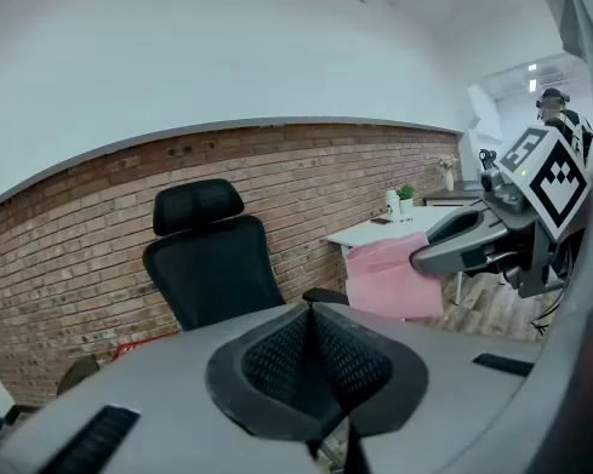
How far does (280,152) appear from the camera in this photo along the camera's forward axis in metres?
0.96

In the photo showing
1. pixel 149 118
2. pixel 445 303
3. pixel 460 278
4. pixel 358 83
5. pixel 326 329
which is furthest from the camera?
pixel 445 303

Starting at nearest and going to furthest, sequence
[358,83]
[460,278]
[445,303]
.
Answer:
[358,83], [460,278], [445,303]

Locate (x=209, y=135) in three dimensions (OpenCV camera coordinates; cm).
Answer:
(-45.0, -50.4, 79.8)

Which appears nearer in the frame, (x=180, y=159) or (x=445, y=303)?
(x=180, y=159)

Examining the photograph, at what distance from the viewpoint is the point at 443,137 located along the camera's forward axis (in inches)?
66.35

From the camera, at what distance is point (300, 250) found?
1.09 meters

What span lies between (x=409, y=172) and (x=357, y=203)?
73.2 centimetres

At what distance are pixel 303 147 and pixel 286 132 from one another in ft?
0.43

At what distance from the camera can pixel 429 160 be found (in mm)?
1578

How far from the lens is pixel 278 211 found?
3.296ft

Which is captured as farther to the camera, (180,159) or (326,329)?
(180,159)

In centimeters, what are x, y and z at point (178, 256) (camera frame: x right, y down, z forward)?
(-49.8, 9.1, 71.5)

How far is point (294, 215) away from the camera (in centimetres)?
104.6

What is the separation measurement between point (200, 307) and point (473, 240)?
870 mm

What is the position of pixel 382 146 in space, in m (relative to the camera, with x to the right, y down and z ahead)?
(0.688, -0.720, 1.261)

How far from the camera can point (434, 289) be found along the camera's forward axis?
17.5 cm

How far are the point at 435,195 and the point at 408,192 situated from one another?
67.8 cm

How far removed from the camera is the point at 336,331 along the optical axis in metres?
0.09

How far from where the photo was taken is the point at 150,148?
27.45 inches

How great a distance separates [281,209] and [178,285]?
630mm

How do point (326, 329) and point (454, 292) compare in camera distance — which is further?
point (454, 292)

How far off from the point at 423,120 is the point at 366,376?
1.99 m
